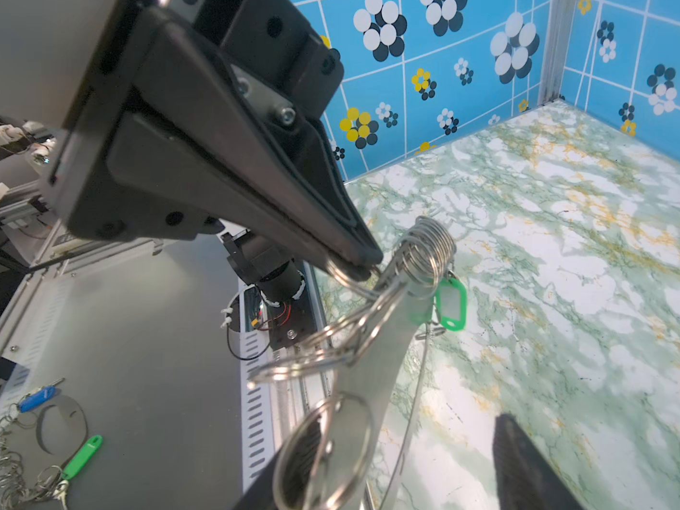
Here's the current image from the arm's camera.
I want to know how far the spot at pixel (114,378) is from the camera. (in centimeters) 58.6 centimeters, roughly.
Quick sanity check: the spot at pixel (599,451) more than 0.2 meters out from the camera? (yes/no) yes
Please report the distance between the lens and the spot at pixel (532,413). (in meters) About 0.343 meters from the camera.
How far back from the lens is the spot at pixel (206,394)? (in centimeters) It's about 51.0 centimeters away.
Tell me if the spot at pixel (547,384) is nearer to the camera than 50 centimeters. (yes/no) yes
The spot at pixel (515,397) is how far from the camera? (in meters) Close to 0.360 meters.
